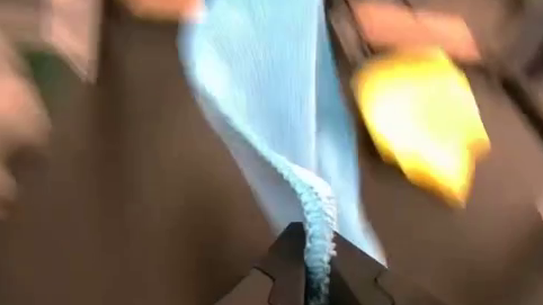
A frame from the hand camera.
[request] What's the camera depth reading for the spot at (x=203, y=280) in inches? No need to be exact. Digits only.
[reply] 12
[request] What's the distance between the spot at (x=170, y=92) and the spot at (x=203, y=280) in inches? No need to be exact. Digits only.
[reply] 10
[request] Given the spot at (x=451, y=43) and the spot at (x=408, y=153), return the one closer to the camera.
[reply] spot at (x=408, y=153)
[request] Can you estimate how far the spot at (x=128, y=173) is from the spot at (x=259, y=303) in inches? No need to be exact. Digits only.
[reply] 14
[request] What's the camera's distance to the spot at (x=170, y=92) in inches? No need to be exact. Digits only.
[reply] 19
[request] Estimate how far from the lens the spot at (x=161, y=134) is. [inches] No need to be exact. Digits only.
[reply] 17
[request] What's the 3D distance the spot at (x=408, y=153) to the spot at (x=161, y=134) in inches? No need to be exact. Digits only.
[reply] 12
[request] What depth does the camera see the spot at (x=128, y=173) at in inches? No need to be exact. Digits only.
[reply] 15
